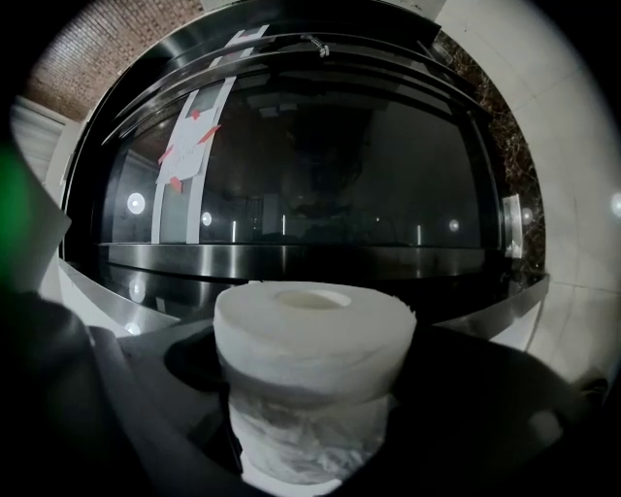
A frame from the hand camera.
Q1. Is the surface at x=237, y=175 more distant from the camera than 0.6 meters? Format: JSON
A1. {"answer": false}

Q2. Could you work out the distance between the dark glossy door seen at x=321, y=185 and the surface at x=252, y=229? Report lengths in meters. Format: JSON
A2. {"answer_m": 0.208}

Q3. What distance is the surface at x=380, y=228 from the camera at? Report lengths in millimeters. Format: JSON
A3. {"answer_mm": 350}

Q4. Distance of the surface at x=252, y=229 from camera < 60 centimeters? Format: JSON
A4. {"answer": true}

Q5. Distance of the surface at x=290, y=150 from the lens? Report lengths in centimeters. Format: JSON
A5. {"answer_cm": 35.5}

